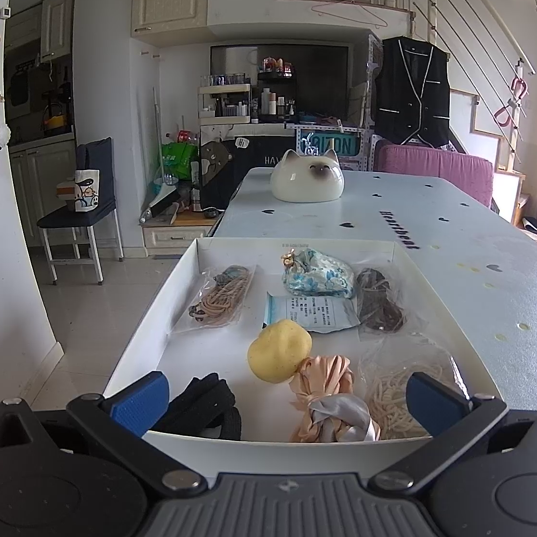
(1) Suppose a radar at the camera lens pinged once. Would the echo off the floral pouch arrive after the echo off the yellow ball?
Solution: yes
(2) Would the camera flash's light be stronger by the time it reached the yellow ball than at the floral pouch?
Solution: yes
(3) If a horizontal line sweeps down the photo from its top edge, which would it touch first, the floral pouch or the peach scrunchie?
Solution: the floral pouch
